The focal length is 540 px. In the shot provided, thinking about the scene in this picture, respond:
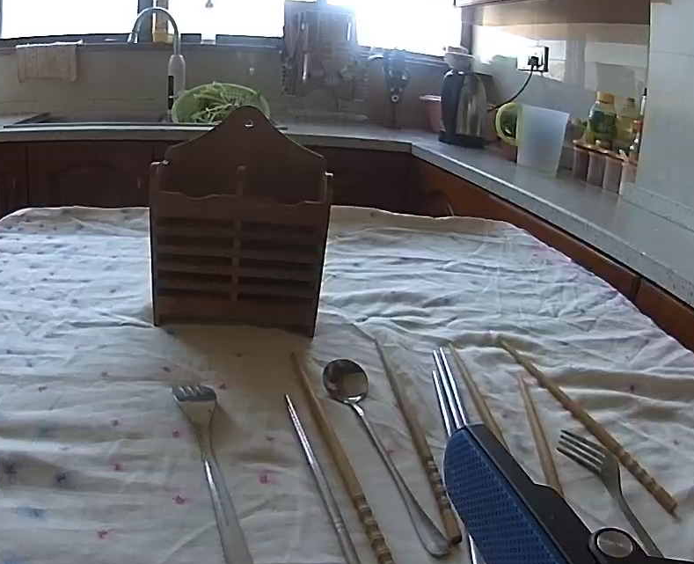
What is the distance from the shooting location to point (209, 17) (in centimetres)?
181.5

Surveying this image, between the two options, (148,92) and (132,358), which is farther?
(148,92)

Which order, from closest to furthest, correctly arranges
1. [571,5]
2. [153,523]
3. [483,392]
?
[153,523], [483,392], [571,5]

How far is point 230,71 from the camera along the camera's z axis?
181.5 cm

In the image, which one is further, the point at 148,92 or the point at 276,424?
the point at 148,92

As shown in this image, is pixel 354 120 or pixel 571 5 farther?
pixel 354 120

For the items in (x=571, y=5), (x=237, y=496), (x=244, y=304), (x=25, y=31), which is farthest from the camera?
(x=25, y=31)

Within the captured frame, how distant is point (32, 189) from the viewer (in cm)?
127.8

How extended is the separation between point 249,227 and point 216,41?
5.315 ft

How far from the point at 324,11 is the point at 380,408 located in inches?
64.89

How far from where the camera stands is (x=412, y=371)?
428 millimetres

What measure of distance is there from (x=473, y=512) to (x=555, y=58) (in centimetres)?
186.5

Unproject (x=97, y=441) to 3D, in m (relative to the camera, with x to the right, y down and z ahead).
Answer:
(-0.146, 0.098, 0.292)

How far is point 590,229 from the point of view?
2.639ft

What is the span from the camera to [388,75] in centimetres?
180.1

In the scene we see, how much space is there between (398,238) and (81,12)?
1.772 meters

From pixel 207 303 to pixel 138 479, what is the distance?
0.658ft

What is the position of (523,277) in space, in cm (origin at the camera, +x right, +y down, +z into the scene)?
(23.1, -0.5, 68.0)

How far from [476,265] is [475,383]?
0.297 metres

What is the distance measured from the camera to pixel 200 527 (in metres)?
0.251

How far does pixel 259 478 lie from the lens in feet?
0.965

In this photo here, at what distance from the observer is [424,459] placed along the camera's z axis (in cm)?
33.0

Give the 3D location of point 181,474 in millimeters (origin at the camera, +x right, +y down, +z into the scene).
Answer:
(-90, 110, 284)
